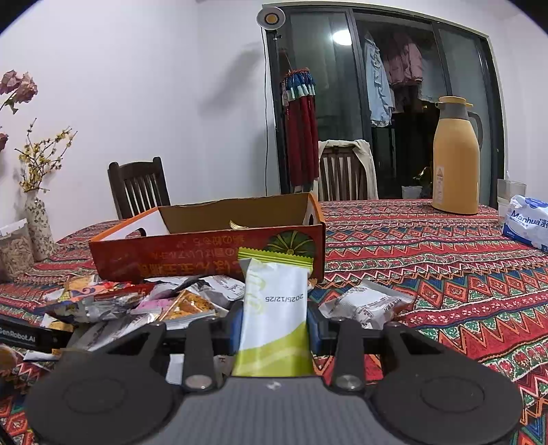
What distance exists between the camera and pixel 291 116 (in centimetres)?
145.0

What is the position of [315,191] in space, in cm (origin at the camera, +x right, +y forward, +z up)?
(26.4, 159.9, 36.0)

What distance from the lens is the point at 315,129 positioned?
147.9 centimetres

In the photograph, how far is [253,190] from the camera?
2.026 meters

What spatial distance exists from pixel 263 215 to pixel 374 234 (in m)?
0.211

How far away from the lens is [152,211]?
48.1 centimetres

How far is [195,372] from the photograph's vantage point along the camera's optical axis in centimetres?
6.0

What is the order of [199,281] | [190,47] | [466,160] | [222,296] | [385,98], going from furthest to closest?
[385,98] → [190,47] → [466,160] → [199,281] → [222,296]

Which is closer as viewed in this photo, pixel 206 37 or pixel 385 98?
pixel 206 37

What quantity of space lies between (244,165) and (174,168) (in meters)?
0.647

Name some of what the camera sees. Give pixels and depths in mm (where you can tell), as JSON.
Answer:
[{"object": "yellow flask", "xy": [455, 164], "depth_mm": 490}, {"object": "white-and-green packet", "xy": [274, 308]}, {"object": "carton", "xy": [206, 257], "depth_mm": 285}]

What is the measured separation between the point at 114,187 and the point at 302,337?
1098 millimetres

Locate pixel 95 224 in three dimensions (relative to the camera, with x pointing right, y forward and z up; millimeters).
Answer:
(-700, 809, 89)

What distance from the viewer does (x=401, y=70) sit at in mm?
2125

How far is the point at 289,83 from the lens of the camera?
1.364 metres

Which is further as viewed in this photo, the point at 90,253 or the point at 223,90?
the point at 223,90

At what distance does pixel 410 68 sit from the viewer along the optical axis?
6.300 ft

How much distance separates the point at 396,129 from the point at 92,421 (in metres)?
3.870
